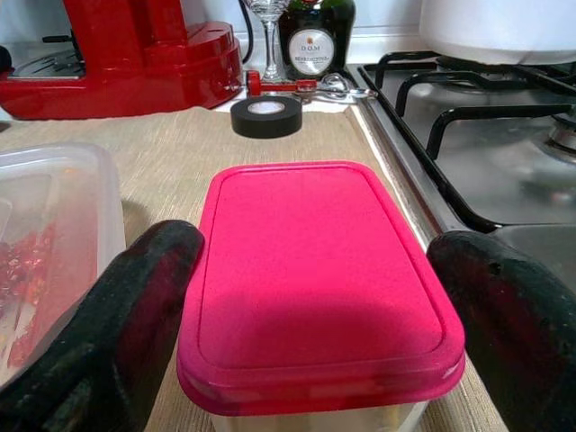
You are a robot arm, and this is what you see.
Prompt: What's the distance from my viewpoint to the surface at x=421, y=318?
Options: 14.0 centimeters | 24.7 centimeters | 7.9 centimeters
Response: 7.9 centimeters

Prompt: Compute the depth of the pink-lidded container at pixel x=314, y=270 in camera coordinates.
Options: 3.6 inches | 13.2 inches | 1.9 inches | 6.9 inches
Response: 3.6 inches

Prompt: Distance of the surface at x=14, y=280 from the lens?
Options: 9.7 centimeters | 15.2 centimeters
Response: 15.2 centimeters

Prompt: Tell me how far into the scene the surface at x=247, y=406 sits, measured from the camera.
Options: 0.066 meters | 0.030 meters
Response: 0.066 meters

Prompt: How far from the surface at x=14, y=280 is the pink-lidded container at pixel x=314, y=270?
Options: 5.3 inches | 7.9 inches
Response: 5.3 inches

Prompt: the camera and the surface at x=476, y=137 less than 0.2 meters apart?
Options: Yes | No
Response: No

